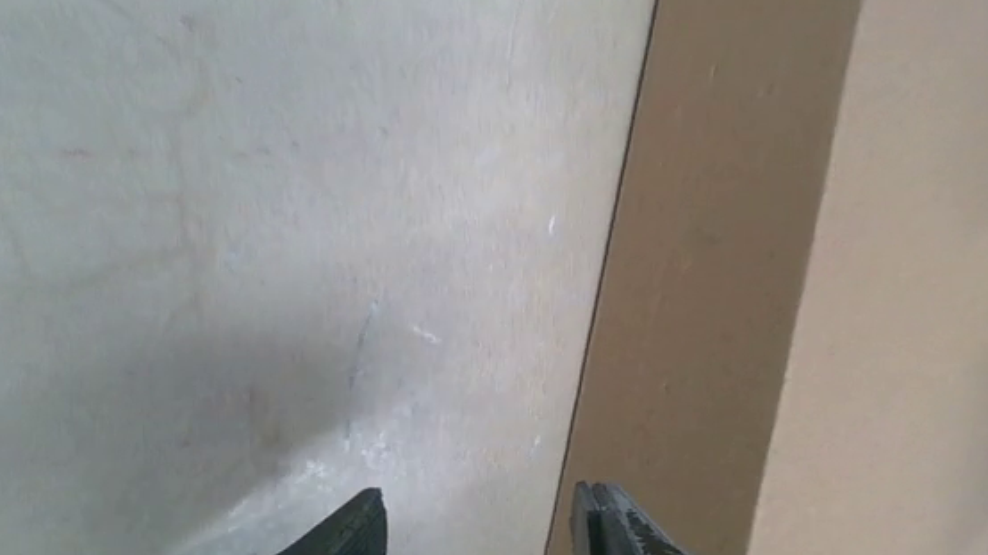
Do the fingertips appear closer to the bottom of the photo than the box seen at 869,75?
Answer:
yes
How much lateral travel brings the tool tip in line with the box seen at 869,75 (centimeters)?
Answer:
8.6 centimeters to the right
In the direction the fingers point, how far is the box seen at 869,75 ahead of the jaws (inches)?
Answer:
about 3.4 inches
